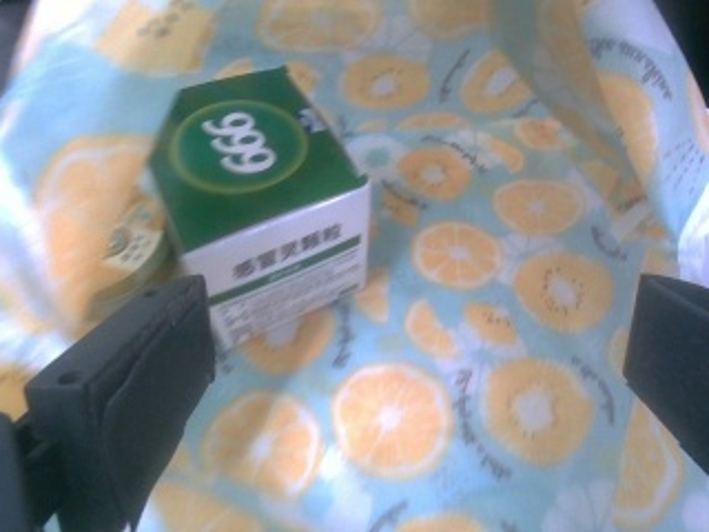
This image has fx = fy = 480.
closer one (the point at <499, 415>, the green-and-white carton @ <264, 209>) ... the green-and-white carton @ <264, 209>
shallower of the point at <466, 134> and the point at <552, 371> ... the point at <552, 371>
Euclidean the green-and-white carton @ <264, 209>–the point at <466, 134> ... 18.5 centimeters
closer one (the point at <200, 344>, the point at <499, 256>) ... the point at <200, 344>
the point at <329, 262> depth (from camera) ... 21.0 centimeters
